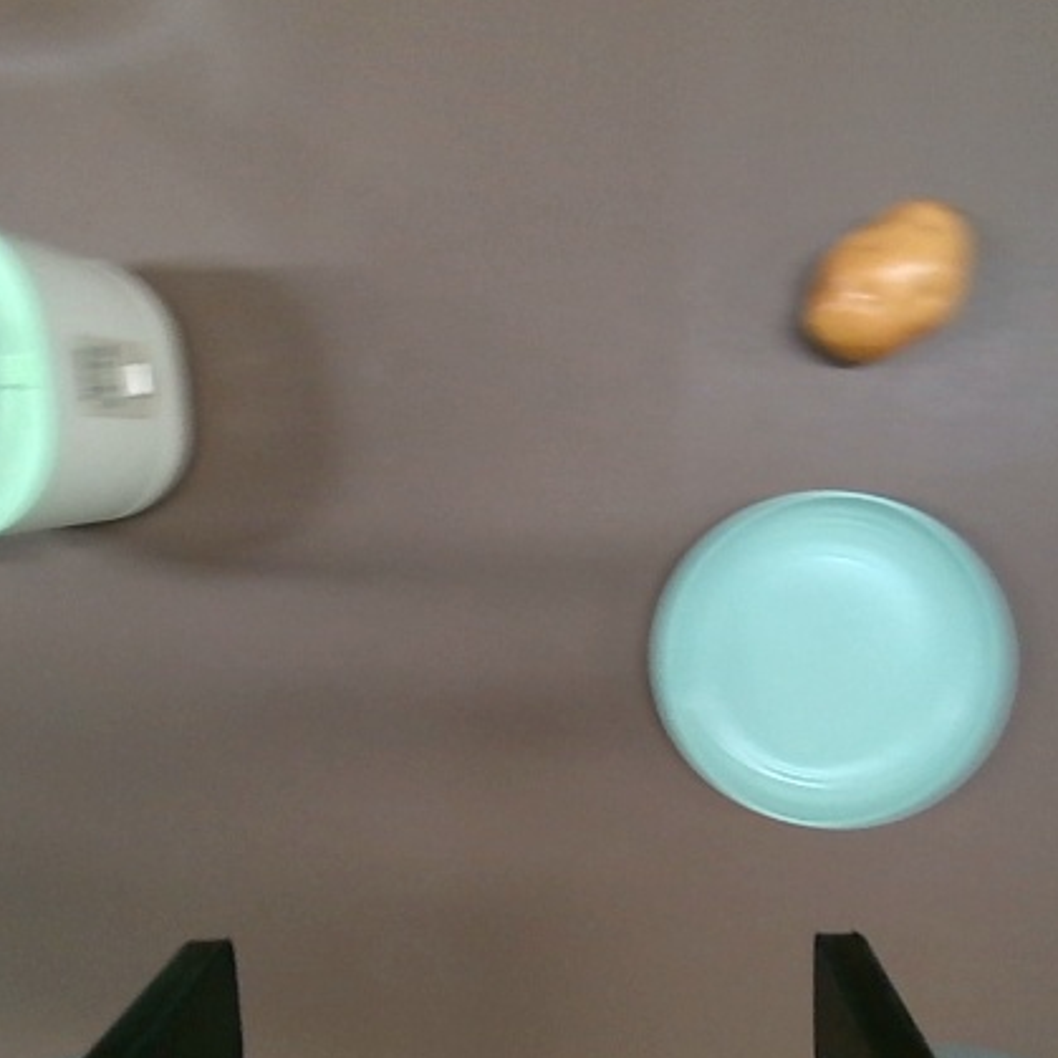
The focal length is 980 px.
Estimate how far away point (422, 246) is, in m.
0.587
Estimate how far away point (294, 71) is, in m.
0.581
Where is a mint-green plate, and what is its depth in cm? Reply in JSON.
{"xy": [834, 645], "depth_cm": 57.9}
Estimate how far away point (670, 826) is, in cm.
61.9
